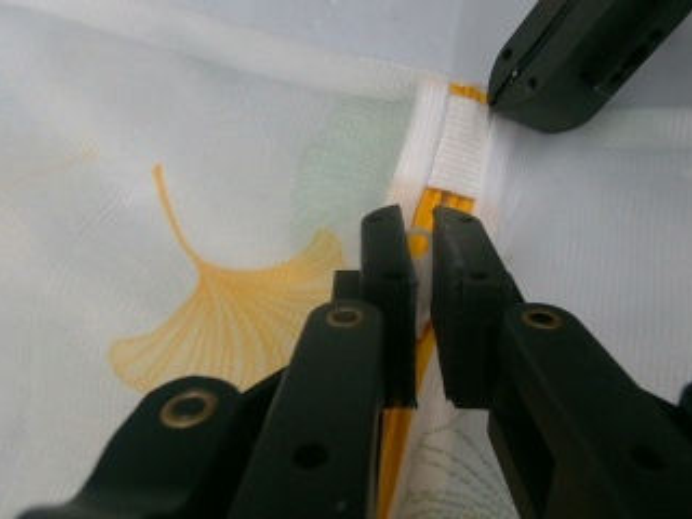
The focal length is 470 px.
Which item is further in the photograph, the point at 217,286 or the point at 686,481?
the point at 217,286

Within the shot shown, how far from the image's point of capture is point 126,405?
4.29 inches

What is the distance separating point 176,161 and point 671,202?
124mm

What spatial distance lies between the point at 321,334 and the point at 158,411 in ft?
0.074

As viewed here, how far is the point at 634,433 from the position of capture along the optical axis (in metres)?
0.044

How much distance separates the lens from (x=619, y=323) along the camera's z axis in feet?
0.350

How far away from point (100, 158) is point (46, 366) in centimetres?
5.2

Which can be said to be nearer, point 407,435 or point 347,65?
point 407,435

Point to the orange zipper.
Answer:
(424, 213)

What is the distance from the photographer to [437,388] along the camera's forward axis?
0.099 meters

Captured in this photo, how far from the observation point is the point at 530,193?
0.114m

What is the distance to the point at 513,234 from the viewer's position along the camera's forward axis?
0.371 ft

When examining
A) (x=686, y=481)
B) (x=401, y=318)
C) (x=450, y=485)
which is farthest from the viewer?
(x=450, y=485)

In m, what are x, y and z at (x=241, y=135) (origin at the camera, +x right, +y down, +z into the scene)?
(-0.027, -0.032, 0.124)

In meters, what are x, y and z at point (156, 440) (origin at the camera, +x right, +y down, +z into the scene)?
(-0.021, 0.021, 0.055)

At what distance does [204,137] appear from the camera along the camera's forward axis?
0.124 metres

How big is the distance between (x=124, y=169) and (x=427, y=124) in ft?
0.254

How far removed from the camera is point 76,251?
119 mm
